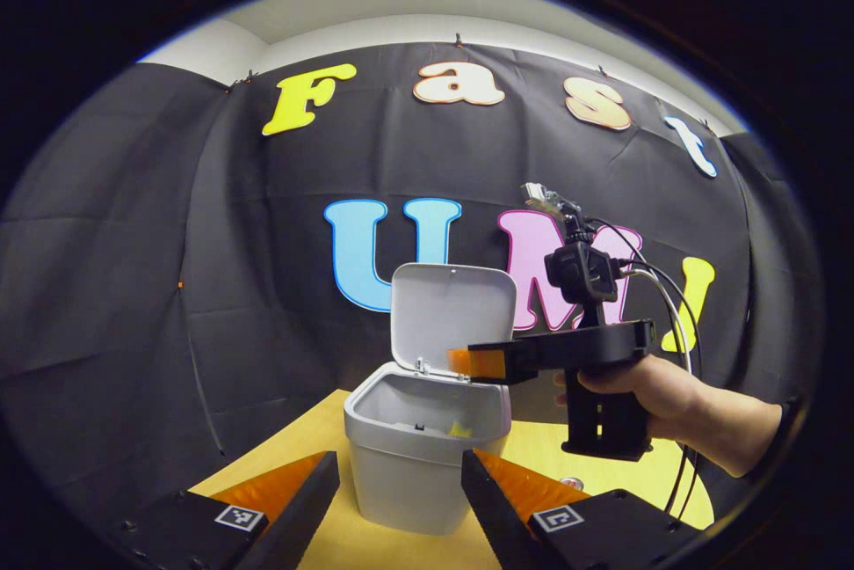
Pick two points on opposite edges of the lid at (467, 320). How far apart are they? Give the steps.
Real size ≈ 19.6 cm
Edge pixels: (391, 316), (512, 323)
Apparent size = √((512 − 391)² + (323 − 316)²) = 121 px
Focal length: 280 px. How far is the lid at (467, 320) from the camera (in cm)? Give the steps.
Depth = focal length × real size ÷ apparent size = 280 × 19.6 ÷ 121 = 45.4 cm
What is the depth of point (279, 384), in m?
0.906
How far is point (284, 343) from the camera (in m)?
0.833
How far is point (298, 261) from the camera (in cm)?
71.6
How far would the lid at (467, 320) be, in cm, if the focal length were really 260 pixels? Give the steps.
Depth = focal length × real size ÷ apparent size = 260 × 19.6 ÷ 121 = 42.1 cm
